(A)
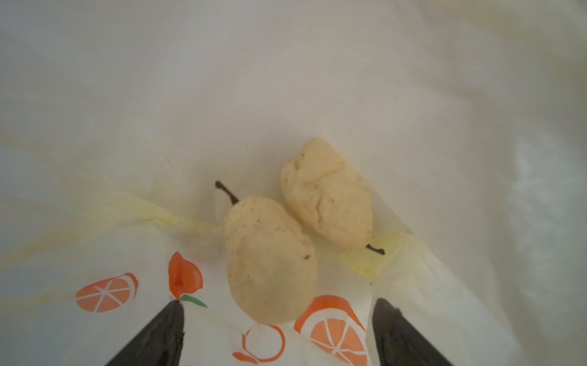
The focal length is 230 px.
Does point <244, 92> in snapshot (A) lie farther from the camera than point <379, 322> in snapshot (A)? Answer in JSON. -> {"result": true}
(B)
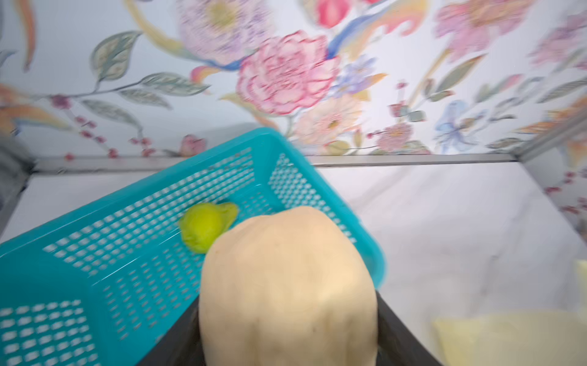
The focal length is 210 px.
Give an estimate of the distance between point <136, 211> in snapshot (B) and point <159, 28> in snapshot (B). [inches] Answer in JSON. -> {"result_in": 8.4}
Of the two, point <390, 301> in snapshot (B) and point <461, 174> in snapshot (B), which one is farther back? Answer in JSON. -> {"result": "point <461, 174> in snapshot (B)"}
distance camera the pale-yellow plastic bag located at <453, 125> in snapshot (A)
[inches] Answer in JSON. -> {"result_in": 8.9}
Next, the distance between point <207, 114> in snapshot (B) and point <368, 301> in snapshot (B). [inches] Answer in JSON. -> {"result_in": 14.2}
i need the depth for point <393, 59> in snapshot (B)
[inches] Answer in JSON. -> {"result_in": 13.1}
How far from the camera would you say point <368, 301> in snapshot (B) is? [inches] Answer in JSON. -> {"result_in": 2.6}
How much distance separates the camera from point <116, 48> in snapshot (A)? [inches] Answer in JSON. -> {"result_in": 7.9}
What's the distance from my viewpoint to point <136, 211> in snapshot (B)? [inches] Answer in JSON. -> {"result_in": 10.3}
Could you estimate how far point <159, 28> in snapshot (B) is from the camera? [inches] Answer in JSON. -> {"result_in": 9.7}
